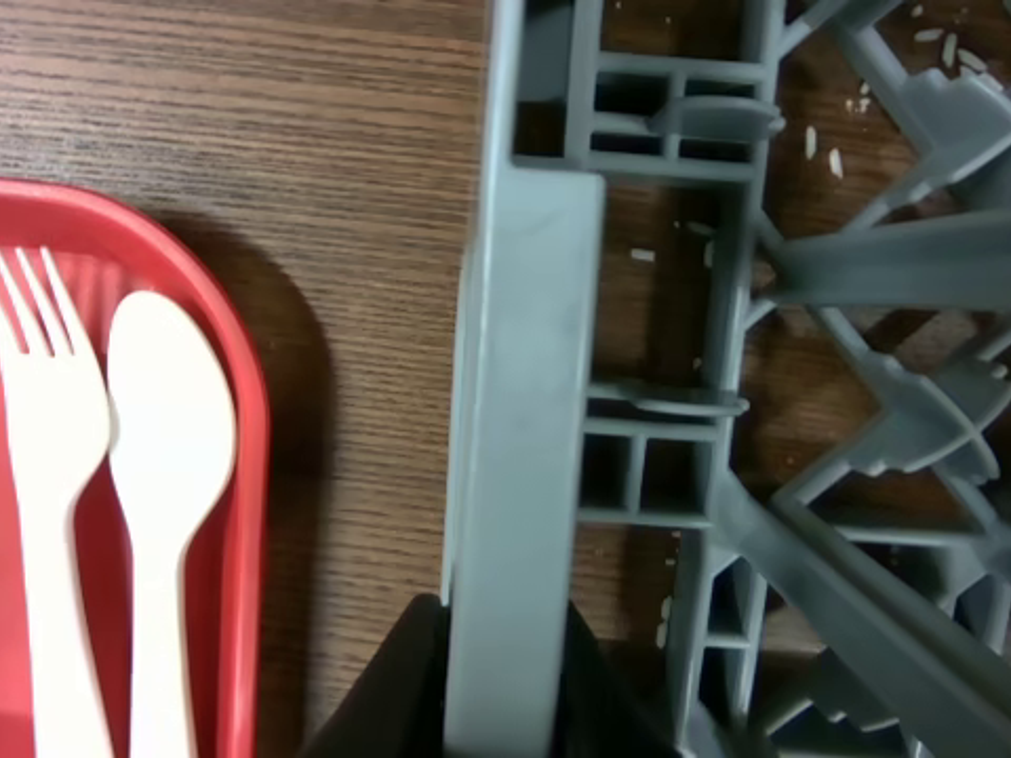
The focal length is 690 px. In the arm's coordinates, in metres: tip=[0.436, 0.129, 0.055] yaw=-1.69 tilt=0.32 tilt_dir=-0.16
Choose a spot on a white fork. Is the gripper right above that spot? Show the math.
White fork: at (45, 464)
Going straight down, the gripper lands at: (488, 628)
Offset right in the picture ≈ -0.098 m
Offset up in the picture ≈ 0.008 m
Picture right, in the arm's axes = (cos(yaw), sin(yaw)) = (cos(-1.69), sin(-1.69)) = (-0.119, -0.993)
Picture up, in the arm's axes = (-sin(yaw), cos(yaw)) = (0.993, -0.119)
Move = offset right * picture right + offset up * picture up = -0.098 * (-0.119, -0.993) + 0.008 * (0.993, -0.119) = (0.020, 0.096) m
Target = tip + move = (0.436, 0.129) + (0.020, 0.096) = (0.456, 0.225) m
Distance to move = sqrt(0.020^2 + 0.096^2) = 0.098 m
Lined up (within 0.02 m)? 0.098 >= 0.02, so no
